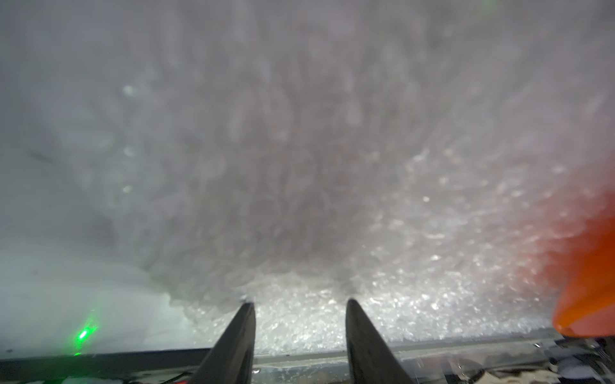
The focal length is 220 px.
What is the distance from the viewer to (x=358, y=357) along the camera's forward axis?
76 mm

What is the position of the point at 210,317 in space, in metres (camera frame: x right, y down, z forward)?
(-0.049, 0.064, 0.114)

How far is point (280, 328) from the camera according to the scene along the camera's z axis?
0.436 ft

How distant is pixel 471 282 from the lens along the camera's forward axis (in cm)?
11.5

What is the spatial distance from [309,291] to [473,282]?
3.53 inches

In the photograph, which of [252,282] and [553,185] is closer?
[553,185]

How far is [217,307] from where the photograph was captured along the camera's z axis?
10.6 centimetres

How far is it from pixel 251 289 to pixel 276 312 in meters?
0.029

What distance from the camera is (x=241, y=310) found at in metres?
0.084

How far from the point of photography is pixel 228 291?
0.096 m

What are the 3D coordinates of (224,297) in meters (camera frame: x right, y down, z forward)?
(-0.037, 0.047, 0.099)

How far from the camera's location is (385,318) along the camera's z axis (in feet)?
0.455

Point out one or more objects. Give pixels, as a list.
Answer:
- crinkled wrap (400, 267)

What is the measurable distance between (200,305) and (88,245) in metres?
0.053

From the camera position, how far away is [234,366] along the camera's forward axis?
2.66 inches

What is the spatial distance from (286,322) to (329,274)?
5.5 centimetres
